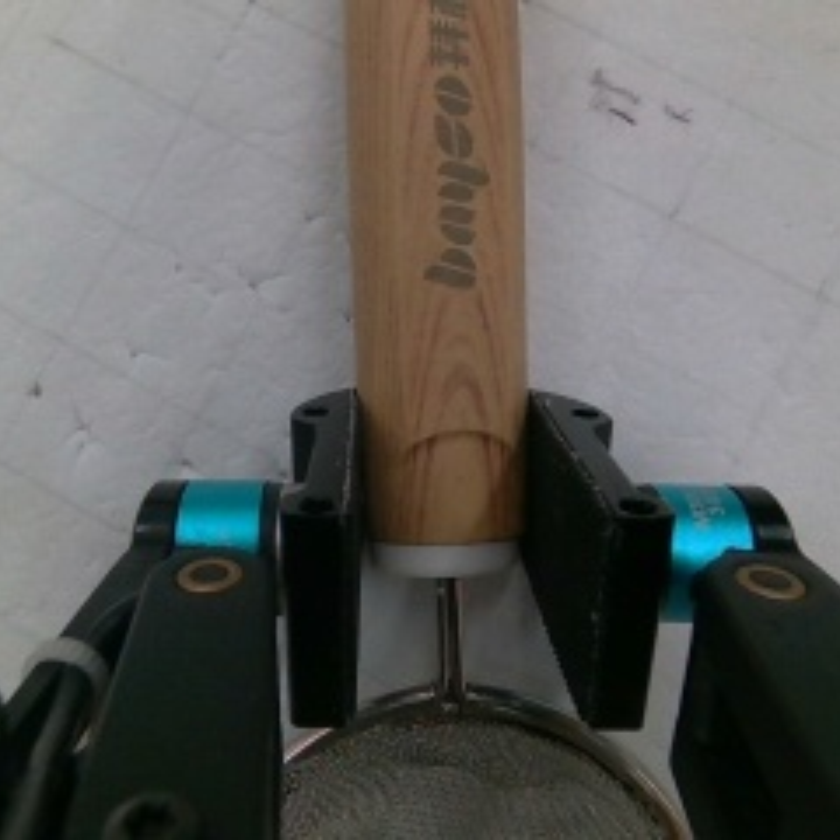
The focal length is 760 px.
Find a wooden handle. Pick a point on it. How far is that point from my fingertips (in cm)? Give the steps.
Where the fingertips would meet: pixel (436, 470), depth: about 11.4 cm
Wooden handle: pixel (428, 50), depth: about 8.1 cm
Forward = object depth - fingertip depth = 8.1 - 11.4 = -3.3 cm
Right of the fingertips: about -0.3 cm
Down from the fingertips: about -4.7 cm
Straight-line distance = sqrt(forward^2 + right^2 + down^2) = sqrt((-3.3)^2 + (-0.3)^2 + (-4.7)^2) = 5.8 cm
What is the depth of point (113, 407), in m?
0.115
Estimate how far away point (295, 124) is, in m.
0.116
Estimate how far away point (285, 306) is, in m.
0.114
